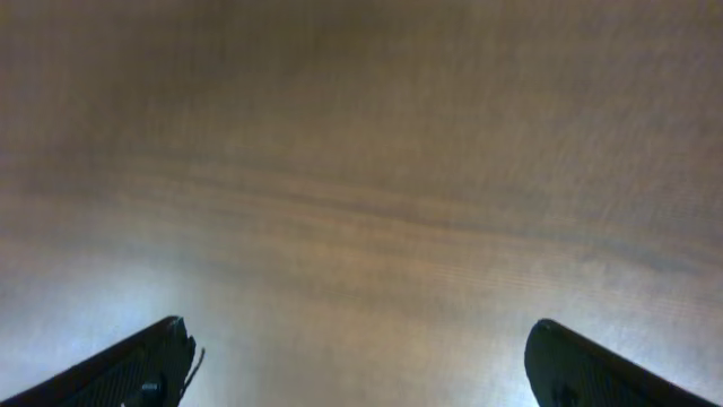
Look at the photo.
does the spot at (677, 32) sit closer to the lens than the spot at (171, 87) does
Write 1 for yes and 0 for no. 1
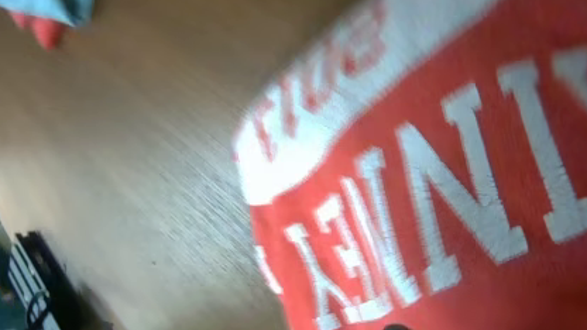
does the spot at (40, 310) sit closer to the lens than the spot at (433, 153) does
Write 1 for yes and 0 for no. 0
